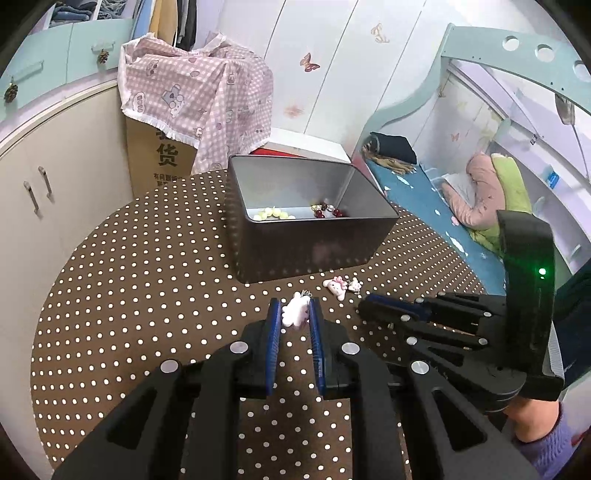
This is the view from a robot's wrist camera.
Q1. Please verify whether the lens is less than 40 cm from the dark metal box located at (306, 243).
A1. yes

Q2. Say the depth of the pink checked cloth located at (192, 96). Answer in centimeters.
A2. 56.8

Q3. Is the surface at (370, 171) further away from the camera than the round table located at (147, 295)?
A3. yes

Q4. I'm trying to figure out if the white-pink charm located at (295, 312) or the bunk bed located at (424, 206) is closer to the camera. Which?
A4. white-pink charm

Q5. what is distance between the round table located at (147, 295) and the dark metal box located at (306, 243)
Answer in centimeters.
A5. 13.4

